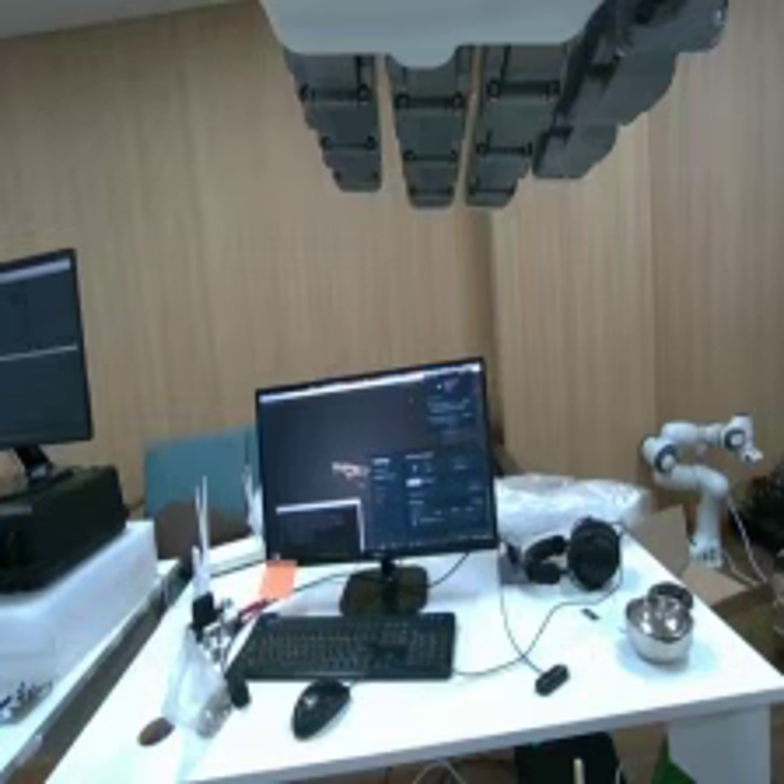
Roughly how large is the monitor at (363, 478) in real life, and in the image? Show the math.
Physical size ≈ 53.9 cm
Edge pixels: (265, 488), (492, 467)
Size in the image = sqrt((492 - 265)^2 + (488 - 467)^2) = 228 px
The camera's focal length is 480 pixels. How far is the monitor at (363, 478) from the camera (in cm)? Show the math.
Depth = focal length * physical size / size in the image = 480 * 53.9 / 228 = 113.5 cm
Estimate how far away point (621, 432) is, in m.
2.67
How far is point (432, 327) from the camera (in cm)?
294.5
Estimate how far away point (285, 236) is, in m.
2.92
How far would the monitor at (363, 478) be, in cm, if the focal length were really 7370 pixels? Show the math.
Depth = focal length * physical size / size in the image = 7370 * 53.9 / 228 = 1742.3 cm
